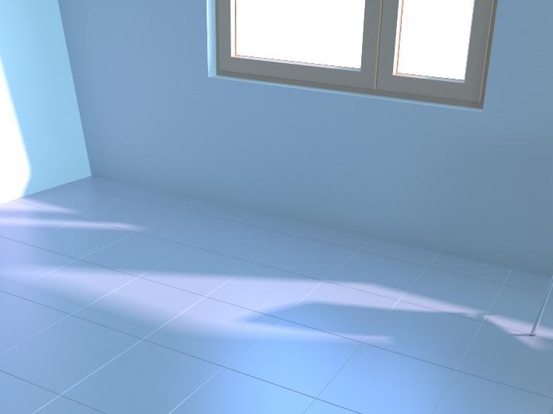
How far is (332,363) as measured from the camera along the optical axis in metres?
2.28

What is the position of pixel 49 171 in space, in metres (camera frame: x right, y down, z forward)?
(-1.33, -0.21, 3.97)

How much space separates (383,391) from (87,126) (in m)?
2.74

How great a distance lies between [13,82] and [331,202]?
6.14ft

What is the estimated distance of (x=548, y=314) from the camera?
8.60 ft

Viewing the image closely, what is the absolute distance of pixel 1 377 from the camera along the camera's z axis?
219cm

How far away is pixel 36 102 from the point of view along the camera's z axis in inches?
152

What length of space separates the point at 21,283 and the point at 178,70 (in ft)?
4.81

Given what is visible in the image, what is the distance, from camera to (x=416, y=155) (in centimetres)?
311

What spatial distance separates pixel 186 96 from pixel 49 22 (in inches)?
37.4

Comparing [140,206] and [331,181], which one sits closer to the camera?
[331,181]

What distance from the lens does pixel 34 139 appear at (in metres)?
3.86

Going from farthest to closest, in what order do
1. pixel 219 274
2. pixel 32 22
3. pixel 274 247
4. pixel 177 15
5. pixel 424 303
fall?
pixel 32 22 → pixel 177 15 → pixel 274 247 → pixel 219 274 → pixel 424 303

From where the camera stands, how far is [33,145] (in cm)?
386

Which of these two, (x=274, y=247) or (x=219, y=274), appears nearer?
(x=219, y=274)

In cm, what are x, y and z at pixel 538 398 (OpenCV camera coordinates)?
(86, 63, 210)

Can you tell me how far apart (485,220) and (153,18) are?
6.77 ft

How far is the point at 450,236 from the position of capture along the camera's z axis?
3142 millimetres

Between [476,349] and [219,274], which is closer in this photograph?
[476,349]

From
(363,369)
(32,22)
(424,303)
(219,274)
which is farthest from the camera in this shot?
(32,22)

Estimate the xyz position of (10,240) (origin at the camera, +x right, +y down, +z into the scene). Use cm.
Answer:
(-128, 16, 325)

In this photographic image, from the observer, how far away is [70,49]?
13.2ft

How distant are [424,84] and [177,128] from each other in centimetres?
146
